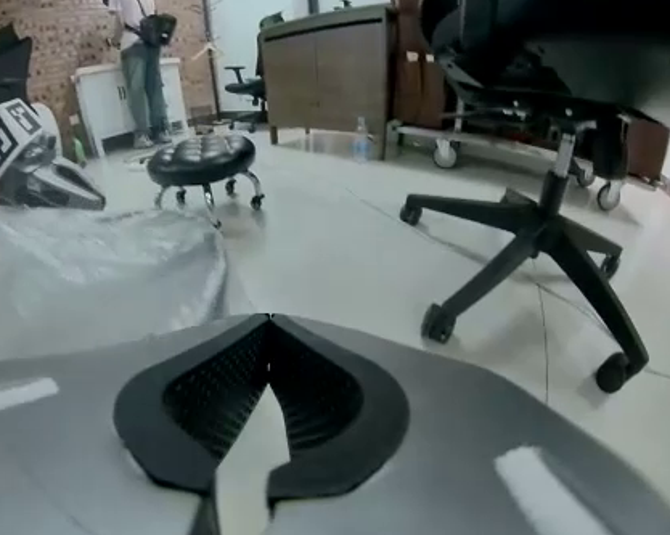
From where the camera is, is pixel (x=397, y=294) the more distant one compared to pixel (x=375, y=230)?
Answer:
No
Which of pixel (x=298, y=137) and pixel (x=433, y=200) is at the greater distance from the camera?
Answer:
Pixel (x=298, y=137)
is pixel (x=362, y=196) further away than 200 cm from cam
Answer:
No
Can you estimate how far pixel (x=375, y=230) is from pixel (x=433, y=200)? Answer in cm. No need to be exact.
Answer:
18 cm
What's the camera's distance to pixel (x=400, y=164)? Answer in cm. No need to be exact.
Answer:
117 cm
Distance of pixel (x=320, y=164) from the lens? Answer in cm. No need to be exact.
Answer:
114 cm
